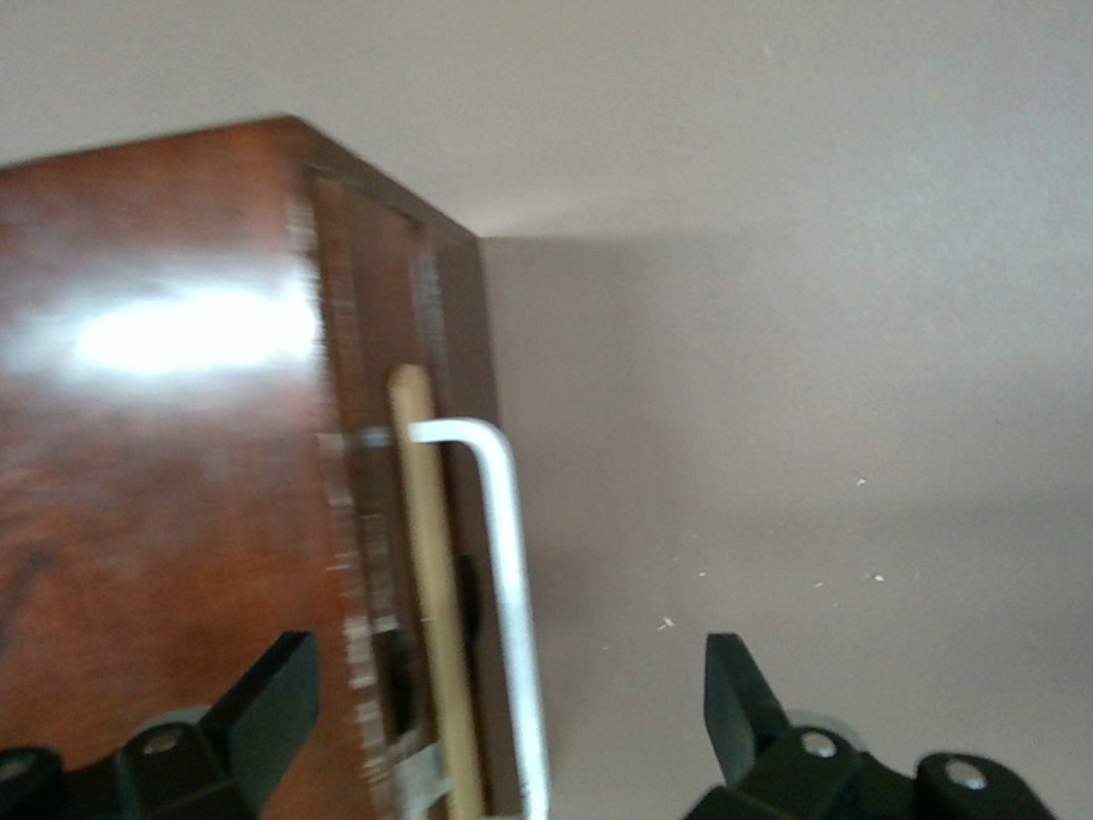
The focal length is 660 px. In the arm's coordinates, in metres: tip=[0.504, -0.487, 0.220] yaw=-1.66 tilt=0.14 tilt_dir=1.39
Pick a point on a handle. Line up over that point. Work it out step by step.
Handle: at (487, 443)
Where the gripper would land: (587, 494)
Error right in the picture ≈ -0.024 m
Error up in the picture ≈ 0.047 m
Picture right, in the arm's axes = (cos(yaw), sin(yaw)) = (cos(-1.66), sin(-1.66)) = (-0.089, -0.996)
Picture up, in the arm's axes = (-sin(yaw), cos(yaw)) = (0.996, -0.089)
Move = error right * picture right + error up * picture up = -0.024 * (-0.089, -0.996) + 0.047 * (0.996, -0.089) = (0.049, 0.020) m
Target = tip + move = (0.504, -0.487) + (0.049, 0.020) = (0.553, -0.467) m
Length of the move = sqrt(0.049^2 + 0.020^2) = 0.053 m
Lined up before the move (within 0.02 m)? 0.053 >= 0.02, so no
